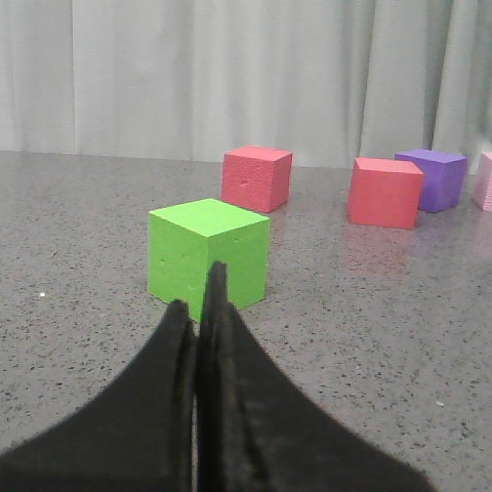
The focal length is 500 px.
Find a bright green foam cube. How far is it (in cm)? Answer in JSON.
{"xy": [193, 235], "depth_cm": 31.3}
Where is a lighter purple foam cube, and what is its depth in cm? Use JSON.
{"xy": [444, 169], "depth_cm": 56.4}
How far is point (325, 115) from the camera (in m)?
0.764
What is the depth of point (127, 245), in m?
0.447
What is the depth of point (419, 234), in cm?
51.3
